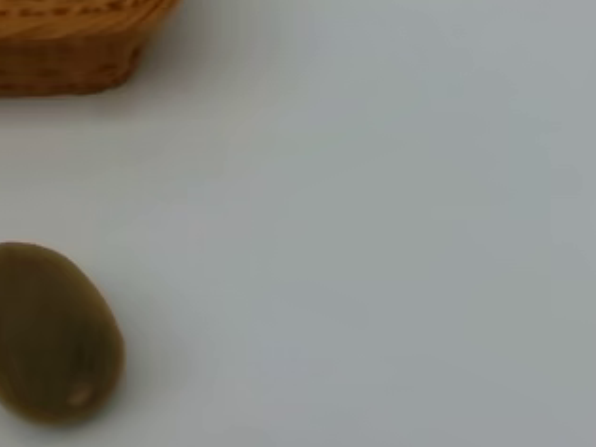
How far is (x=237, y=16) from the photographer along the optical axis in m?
0.59

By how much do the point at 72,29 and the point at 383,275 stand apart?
0.17 metres

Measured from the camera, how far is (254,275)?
0.48m

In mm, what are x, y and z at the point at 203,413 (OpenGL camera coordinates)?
(-35, -71, -433)

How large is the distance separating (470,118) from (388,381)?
15.7cm

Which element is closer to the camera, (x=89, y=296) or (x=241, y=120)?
(x=89, y=296)

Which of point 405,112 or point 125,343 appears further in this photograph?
point 405,112

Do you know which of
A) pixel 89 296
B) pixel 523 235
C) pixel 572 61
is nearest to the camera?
pixel 89 296

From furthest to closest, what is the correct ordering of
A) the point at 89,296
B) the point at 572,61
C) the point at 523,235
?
the point at 572,61 → the point at 523,235 → the point at 89,296

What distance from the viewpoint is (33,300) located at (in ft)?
1.37

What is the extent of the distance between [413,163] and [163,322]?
0.14 metres

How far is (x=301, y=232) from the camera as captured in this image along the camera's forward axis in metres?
0.49

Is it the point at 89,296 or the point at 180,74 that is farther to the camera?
the point at 180,74

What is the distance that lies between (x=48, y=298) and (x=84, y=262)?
0.06 m

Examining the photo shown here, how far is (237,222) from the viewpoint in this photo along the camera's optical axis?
498mm

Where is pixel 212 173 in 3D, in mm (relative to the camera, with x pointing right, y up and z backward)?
(-38, 23, -517)

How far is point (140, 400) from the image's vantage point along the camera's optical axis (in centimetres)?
43.6

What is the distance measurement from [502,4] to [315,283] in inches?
8.47

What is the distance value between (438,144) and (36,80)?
0.19 m

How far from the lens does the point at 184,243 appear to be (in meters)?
0.49

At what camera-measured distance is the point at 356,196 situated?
0.51 metres

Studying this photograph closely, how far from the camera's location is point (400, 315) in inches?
18.33

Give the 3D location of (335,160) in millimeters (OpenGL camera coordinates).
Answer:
(17, 29, -524)
